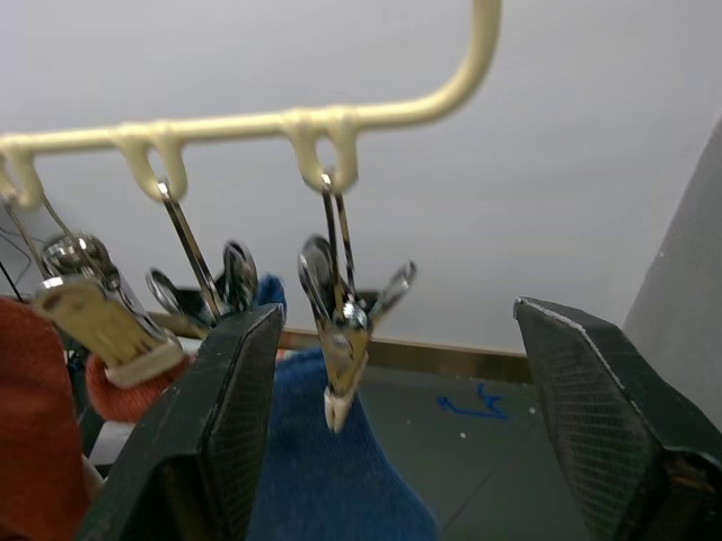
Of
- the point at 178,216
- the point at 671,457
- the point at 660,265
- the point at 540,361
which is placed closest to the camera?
the point at 671,457

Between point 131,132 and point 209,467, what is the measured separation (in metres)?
0.10

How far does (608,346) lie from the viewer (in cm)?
7.3

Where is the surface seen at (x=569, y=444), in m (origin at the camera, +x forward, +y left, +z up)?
(0.079, -0.037, -0.032)

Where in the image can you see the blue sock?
(328,475)

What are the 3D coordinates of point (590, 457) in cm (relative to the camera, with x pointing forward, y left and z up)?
(7.2, -3.8, -3.2)

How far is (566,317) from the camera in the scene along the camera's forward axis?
85 mm

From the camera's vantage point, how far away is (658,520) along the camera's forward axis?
60mm

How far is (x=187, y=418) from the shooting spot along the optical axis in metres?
0.06

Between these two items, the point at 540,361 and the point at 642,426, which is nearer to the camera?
the point at 642,426

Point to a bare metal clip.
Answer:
[341, 339]

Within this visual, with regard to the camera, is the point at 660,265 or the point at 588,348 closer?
the point at 588,348

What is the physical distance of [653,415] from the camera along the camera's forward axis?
0.06 m

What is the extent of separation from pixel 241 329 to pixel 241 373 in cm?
1.1

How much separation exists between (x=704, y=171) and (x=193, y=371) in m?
0.88

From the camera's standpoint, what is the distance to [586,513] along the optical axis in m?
0.07

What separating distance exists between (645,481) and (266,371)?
6.7 cm

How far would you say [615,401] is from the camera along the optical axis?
0.219 feet

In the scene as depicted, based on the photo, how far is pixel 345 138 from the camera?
0.12 metres
